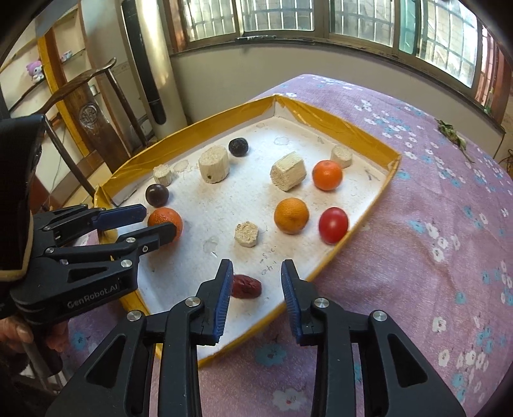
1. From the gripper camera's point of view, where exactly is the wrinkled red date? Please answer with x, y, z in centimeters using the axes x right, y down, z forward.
(-0.6, 5.4, 14.0)
